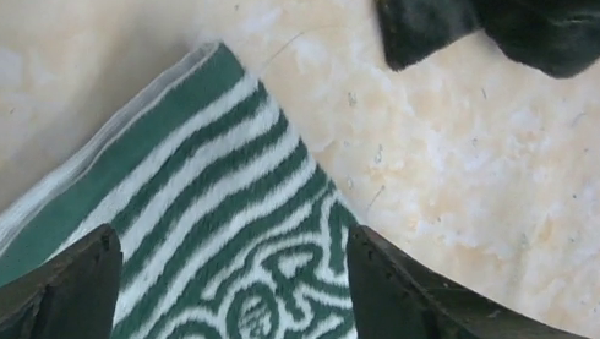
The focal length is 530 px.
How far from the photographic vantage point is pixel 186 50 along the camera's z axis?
0.241 meters

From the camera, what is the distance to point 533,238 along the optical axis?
0.401 meters

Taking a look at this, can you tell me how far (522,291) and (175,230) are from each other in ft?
0.926

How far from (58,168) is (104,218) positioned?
3.0cm

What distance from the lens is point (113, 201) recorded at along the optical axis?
0.218m

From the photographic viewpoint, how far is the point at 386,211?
32.1cm

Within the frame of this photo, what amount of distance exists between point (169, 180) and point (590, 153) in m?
0.337

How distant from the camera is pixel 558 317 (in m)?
0.434

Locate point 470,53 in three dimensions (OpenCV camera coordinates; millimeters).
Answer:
(104, -72, 343)

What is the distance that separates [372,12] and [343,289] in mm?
152

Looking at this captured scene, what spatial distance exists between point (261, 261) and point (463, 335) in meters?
0.184

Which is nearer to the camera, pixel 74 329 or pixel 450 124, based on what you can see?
pixel 74 329

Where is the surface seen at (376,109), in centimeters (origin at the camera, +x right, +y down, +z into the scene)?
(4.2, -3.4, 30.7)

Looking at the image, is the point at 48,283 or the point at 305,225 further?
the point at 305,225

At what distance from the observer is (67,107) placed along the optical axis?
215mm

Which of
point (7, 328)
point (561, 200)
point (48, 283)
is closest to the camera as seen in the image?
point (7, 328)

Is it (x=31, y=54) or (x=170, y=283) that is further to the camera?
(x=170, y=283)

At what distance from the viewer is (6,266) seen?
0.655ft

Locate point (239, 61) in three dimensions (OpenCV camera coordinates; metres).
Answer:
(-0.029, -0.051, 0.247)

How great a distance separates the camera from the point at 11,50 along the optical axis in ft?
0.658

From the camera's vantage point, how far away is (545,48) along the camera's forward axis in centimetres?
31.5

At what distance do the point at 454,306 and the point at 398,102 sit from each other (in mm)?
234

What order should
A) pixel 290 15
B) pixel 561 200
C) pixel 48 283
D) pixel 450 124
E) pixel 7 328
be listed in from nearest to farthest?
1. pixel 7 328
2. pixel 48 283
3. pixel 290 15
4. pixel 450 124
5. pixel 561 200
